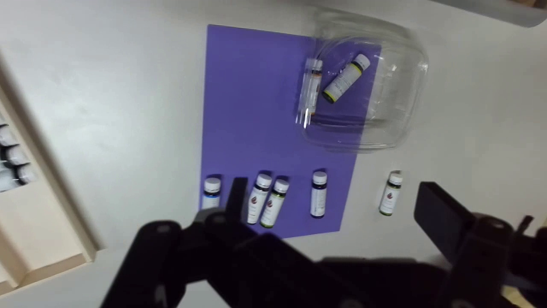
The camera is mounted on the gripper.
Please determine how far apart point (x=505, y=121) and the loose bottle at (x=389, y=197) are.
approx. 29.9 cm
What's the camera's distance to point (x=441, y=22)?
approx. 49.6 cm
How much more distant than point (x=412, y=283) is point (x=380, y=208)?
approx. 51.8 cm
